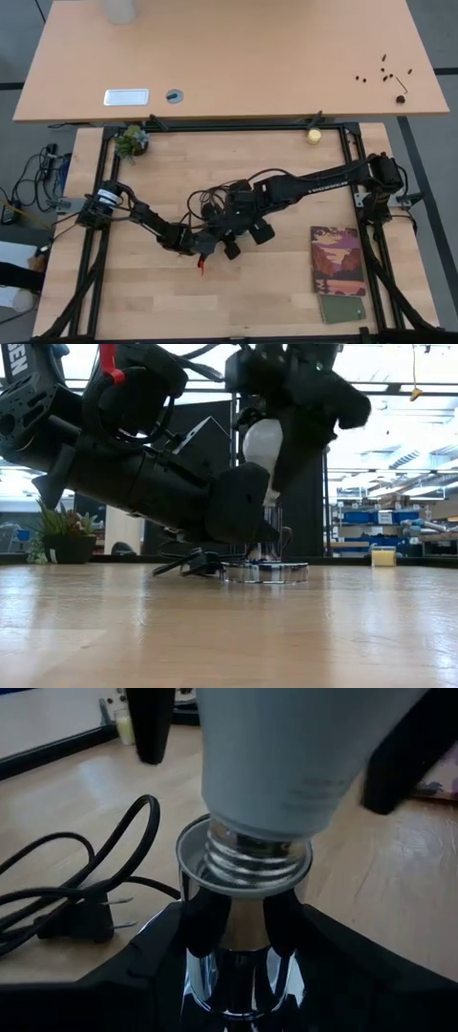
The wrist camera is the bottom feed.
Operator: Which is at a greater distance from the camera, the spot at pixel (x=171, y=910) or the spot at pixel (x=402, y=919)?
Robot: The spot at pixel (x=402, y=919)
Operator: Camera distance of the chrome lamp socket near (x=234, y=976)?
Robot: 10.1 centimeters
Operator: Depth of the lightbulb near (x=287, y=755) from the viewer?
Robot: 6.1 centimeters
Operator: Could you check which is nearer to the camera, the two-pronged plug near (x=88, y=920) or the spot at pixel (x=412, y=887)?
Robot: The two-pronged plug near (x=88, y=920)
Operator: How far is the spot at pixel (x=412, y=813) from me, looking through this camera?
Robot: 26.3 centimeters
